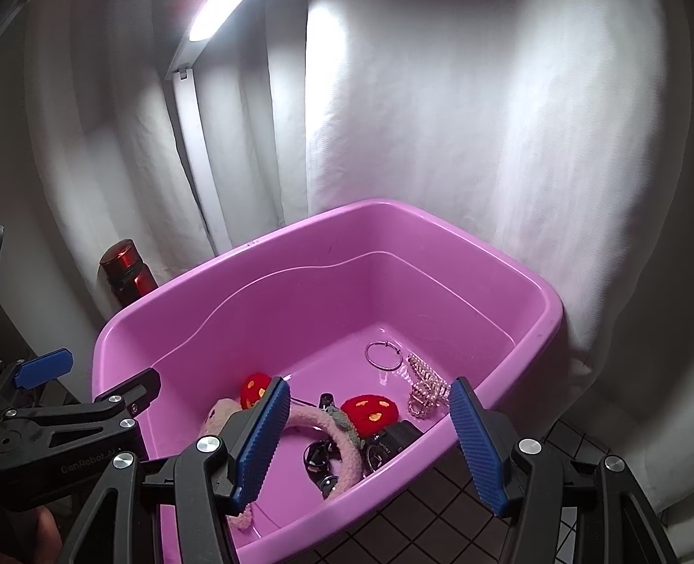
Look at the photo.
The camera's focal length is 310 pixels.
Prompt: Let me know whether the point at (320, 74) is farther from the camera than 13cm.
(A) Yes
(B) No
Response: (A)

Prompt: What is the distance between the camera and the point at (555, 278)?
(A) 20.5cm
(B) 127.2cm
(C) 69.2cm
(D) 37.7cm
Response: (A)

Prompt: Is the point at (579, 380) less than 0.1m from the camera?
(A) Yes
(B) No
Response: (B)

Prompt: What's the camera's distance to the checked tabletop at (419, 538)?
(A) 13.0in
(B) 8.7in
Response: (B)

